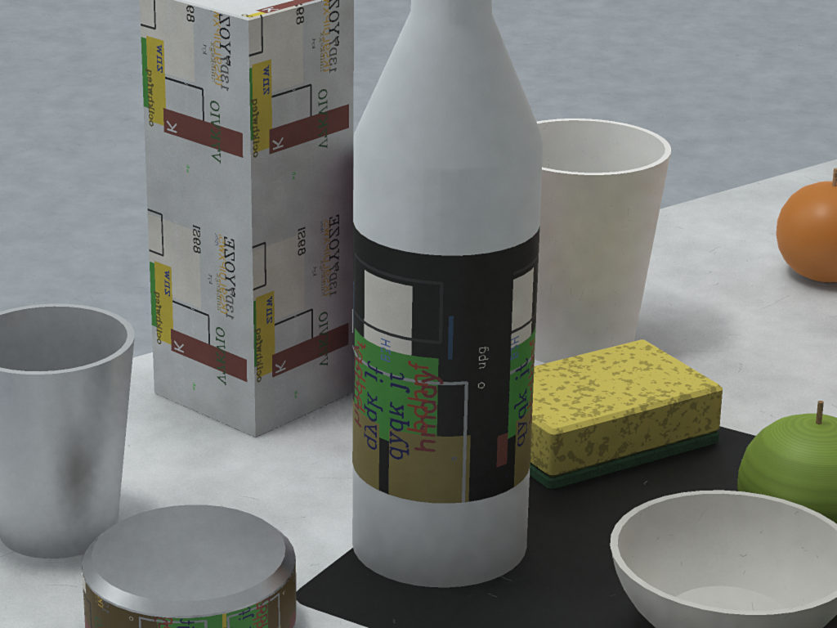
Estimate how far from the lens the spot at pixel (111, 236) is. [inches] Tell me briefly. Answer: The distance between the lens and the spot at pixel (111, 236) is 150.1 in.
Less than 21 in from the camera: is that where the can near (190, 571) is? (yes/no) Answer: No.
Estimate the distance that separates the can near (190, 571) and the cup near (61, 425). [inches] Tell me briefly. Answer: A string stretched from the can near (190, 571) to the cup near (61, 425) would measure 3.6 in.
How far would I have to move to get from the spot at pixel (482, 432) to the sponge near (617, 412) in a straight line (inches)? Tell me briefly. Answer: The distance of the spot at pixel (482, 432) from the sponge near (617, 412) is about 5.1 in.
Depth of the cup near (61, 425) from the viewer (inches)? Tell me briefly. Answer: In this image, the depth of the cup near (61, 425) is roughly 34.6 in.
